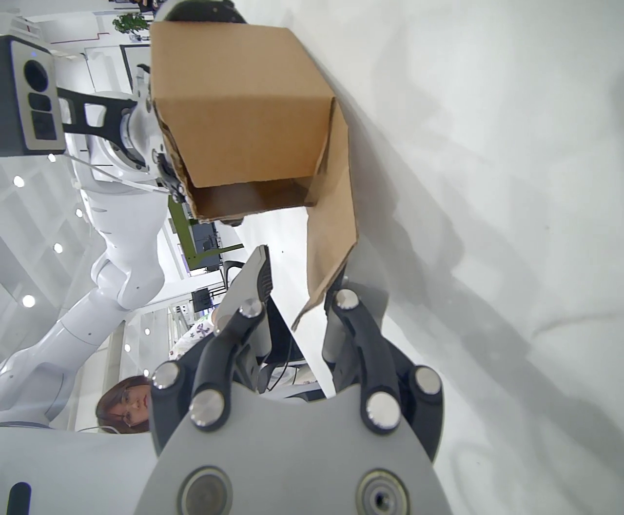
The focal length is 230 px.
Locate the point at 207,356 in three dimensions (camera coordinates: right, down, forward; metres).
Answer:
(-0.029, 0.034, 0.066)

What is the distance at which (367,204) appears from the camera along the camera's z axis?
0.130m

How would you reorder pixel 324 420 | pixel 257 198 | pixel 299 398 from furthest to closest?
1. pixel 299 398
2. pixel 257 198
3. pixel 324 420

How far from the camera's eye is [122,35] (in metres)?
4.143

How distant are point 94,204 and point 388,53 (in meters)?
0.367

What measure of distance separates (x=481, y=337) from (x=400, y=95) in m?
0.102

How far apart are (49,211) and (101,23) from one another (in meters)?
3.767

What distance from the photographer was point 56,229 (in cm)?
438.7

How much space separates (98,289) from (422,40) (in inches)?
23.51

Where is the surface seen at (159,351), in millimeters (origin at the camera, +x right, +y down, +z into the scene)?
(-3156, 2372, 4834)

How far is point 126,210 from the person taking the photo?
31.9 centimetres

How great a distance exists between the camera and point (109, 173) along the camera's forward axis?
0.831ft

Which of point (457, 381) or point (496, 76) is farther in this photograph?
point (457, 381)

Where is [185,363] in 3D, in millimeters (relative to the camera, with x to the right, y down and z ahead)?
(-38, 38, 71)

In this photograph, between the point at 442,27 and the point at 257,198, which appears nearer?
the point at 442,27

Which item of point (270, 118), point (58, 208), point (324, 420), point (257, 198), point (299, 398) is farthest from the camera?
point (58, 208)

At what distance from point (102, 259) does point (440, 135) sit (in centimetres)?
55.2

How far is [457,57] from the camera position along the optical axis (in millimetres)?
68

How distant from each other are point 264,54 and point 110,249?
41.8 centimetres

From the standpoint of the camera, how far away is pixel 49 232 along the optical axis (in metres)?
4.185

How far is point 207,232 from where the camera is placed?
4.003 metres

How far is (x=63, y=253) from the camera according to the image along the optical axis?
443.3cm

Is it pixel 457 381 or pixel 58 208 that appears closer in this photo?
pixel 457 381
